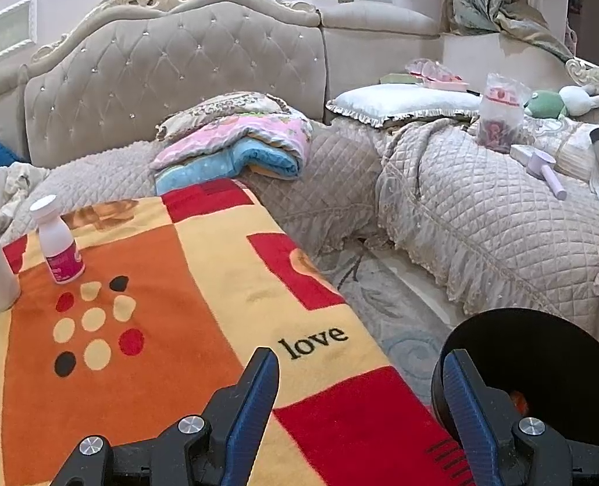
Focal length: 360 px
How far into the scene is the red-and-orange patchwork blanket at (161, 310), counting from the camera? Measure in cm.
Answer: 33.3 cm
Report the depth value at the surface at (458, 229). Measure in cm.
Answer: 89.8 cm
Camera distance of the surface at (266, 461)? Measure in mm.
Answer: 198 mm
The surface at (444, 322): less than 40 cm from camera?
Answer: No
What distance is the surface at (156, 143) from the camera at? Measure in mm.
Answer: 1337 mm
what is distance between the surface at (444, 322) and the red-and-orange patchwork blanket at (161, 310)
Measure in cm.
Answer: 85.3 cm
